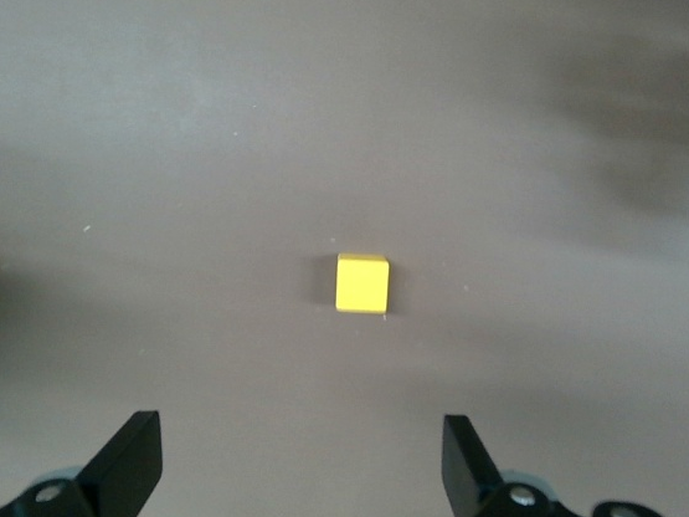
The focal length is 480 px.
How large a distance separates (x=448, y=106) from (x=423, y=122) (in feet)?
0.10

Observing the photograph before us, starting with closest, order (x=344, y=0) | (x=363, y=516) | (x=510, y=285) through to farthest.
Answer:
(x=344, y=0)
(x=510, y=285)
(x=363, y=516)

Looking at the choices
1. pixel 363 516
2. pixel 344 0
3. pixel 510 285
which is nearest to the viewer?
pixel 344 0

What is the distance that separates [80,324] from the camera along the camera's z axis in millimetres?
529

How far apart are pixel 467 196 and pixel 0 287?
1.706 ft

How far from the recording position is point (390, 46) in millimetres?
482

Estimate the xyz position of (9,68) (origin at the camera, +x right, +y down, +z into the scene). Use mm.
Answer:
(-352, -199, 492)

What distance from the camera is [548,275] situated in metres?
0.51

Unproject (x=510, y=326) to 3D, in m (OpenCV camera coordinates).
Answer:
(0.179, 0.073, 0.520)

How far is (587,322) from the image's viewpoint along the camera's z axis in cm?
51.8

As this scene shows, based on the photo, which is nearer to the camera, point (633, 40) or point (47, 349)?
point (633, 40)

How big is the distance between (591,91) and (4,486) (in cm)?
78.8

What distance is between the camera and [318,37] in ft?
1.58

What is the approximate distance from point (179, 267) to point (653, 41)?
540 millimetres

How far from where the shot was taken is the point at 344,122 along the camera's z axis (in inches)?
19.43

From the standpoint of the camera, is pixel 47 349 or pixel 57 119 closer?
pixel 57 119

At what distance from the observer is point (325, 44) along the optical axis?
0.48 m

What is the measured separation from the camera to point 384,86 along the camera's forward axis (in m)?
0.49

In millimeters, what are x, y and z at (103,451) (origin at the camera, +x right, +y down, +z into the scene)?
(-63, 50, 124)

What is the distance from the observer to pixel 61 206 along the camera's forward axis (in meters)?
0.51

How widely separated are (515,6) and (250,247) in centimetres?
36.5

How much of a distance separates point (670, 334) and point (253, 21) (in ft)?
1.80
